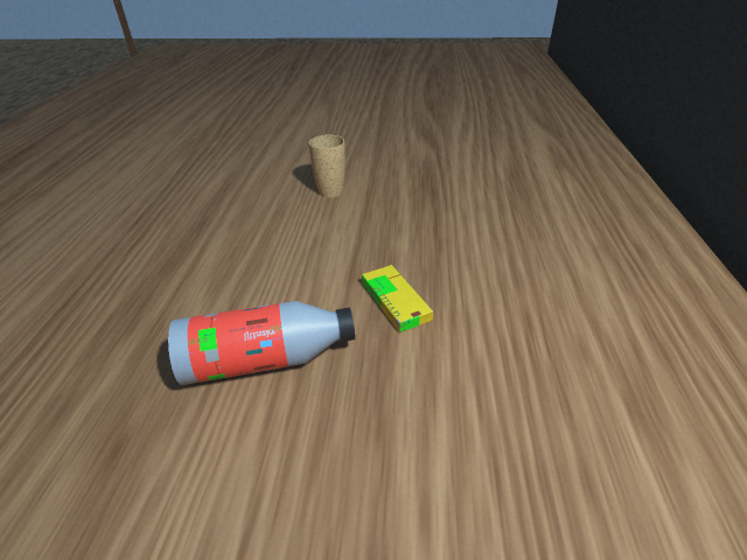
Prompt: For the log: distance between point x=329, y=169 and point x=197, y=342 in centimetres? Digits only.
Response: 33.7

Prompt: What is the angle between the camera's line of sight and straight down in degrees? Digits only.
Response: 51

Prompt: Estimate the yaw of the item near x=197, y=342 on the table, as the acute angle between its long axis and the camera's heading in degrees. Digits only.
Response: 79

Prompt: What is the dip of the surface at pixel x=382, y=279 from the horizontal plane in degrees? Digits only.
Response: 0

